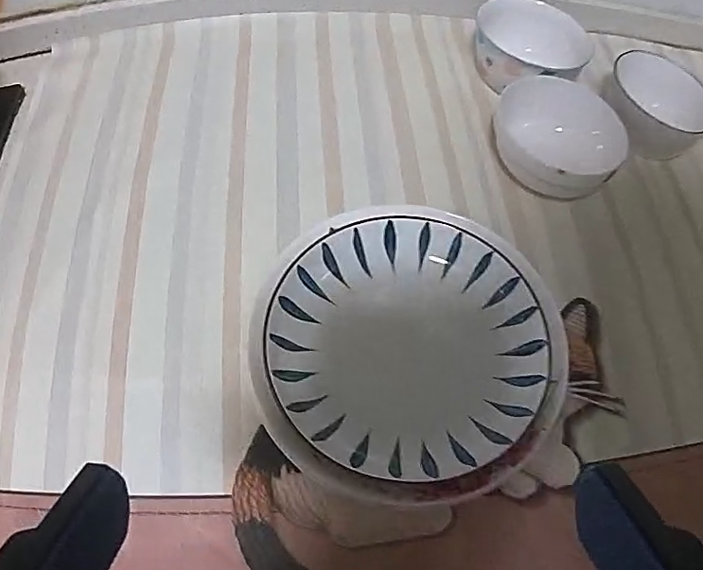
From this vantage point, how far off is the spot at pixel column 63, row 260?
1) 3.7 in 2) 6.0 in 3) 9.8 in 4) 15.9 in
4)
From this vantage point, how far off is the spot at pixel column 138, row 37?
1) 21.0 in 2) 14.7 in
1)
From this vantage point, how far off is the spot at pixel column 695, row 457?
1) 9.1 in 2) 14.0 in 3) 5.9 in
2)
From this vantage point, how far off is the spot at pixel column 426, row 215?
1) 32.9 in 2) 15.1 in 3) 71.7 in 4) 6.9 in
2)
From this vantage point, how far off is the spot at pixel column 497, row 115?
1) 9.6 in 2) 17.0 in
2)
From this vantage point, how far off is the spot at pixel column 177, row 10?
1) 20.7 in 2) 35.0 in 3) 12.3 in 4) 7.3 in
1)
